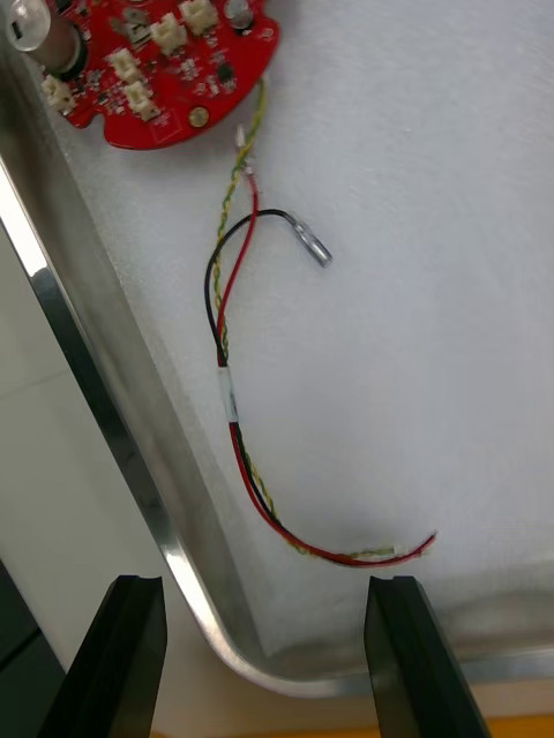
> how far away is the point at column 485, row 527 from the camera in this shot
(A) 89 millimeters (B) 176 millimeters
(B)
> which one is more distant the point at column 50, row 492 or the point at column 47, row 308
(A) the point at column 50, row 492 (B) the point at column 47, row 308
(A)
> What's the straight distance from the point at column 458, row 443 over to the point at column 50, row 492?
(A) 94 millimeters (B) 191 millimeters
(B)
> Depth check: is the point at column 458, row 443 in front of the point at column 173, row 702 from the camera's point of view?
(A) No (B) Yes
(B)
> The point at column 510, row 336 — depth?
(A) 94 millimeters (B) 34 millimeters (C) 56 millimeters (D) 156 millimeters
(D)
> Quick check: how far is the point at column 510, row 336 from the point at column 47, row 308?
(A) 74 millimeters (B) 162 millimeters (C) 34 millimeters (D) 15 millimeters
(B)
